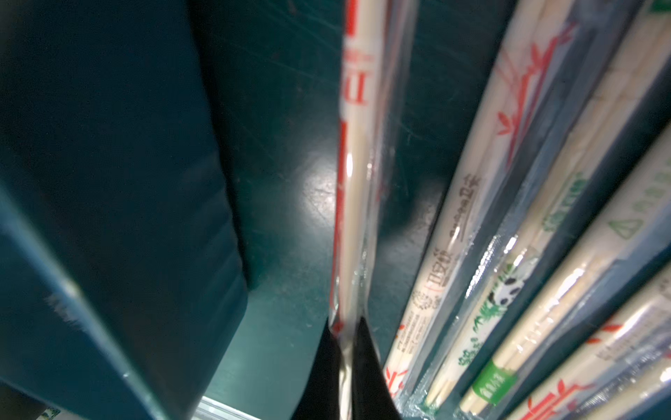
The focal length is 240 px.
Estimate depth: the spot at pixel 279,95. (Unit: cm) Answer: 8.7
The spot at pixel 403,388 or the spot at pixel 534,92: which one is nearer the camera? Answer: spot at pixel 534,92
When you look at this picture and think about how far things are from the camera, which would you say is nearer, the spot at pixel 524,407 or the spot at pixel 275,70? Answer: spot at pixel 275,70
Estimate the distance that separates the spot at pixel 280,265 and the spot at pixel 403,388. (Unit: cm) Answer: 10.9
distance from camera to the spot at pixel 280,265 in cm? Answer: 12.9
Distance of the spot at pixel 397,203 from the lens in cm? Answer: 9.5
